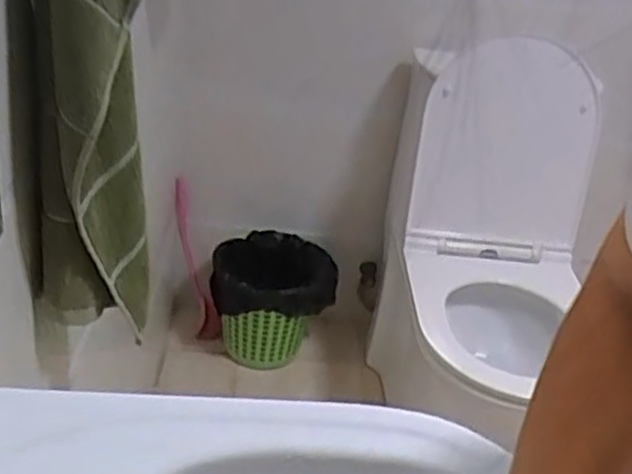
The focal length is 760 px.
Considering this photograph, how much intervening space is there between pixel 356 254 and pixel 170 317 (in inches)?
20.12

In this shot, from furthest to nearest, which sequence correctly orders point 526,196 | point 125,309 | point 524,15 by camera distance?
1. point 526,196
2. point 524,15
3. point 125,309

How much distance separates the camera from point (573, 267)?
1527 millimetres

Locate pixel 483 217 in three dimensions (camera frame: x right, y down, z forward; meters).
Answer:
(0.340, -0.039, 1.522)

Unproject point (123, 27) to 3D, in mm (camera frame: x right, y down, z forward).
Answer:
(-157, -171, 626)

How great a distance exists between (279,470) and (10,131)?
0.357 meters

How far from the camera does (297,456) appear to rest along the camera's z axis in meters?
0.506

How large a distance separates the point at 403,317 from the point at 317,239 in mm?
293

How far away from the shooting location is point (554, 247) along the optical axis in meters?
1.551

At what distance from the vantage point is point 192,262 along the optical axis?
1.865m

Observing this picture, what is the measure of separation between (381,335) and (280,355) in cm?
26.0

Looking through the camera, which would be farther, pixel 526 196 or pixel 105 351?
pixel 105 351

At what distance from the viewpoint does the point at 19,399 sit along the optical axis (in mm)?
510

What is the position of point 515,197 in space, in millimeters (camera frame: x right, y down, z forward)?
(405, -80, 1523)

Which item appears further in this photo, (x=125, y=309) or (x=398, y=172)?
(x=398, y=172)

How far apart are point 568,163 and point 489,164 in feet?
0.560

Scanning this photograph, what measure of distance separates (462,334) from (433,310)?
0.089m

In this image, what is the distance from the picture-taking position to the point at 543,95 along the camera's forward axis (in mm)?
1455

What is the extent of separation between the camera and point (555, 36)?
1.421m

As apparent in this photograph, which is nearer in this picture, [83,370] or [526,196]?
[526,196]

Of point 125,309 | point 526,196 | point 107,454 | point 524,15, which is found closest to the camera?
point 107,454

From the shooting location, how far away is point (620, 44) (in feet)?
4.749

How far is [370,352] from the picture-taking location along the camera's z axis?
185.8 centimetres
